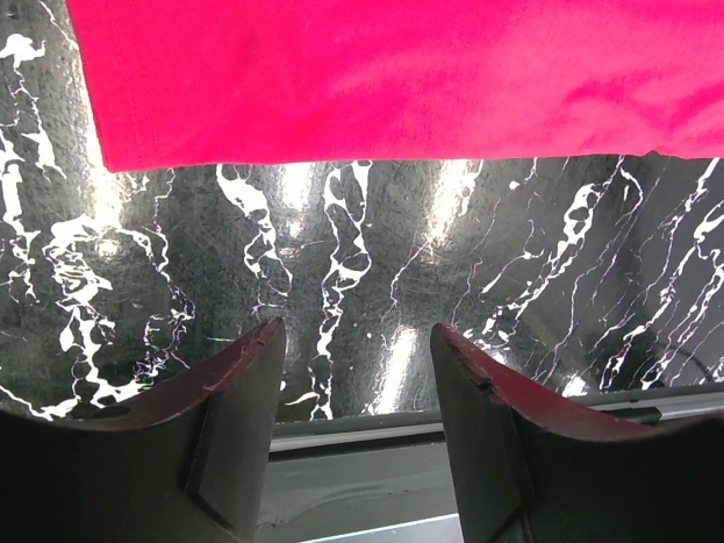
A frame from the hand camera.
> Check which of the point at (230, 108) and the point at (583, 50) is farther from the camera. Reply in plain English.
I'd go with the point at (583, 50).
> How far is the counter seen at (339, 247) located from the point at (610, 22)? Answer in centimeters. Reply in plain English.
Around 17.9cm.
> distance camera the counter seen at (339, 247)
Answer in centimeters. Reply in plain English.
Approximately 26.3cm.
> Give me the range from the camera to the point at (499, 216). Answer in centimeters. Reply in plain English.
Depth: 28.4cm.
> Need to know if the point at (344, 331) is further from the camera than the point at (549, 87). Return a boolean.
True
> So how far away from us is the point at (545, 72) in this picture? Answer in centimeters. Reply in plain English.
The camera is 22.9cm from the point at (545, 72).
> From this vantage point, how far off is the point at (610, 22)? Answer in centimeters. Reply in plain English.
Maybe 22.1cm.
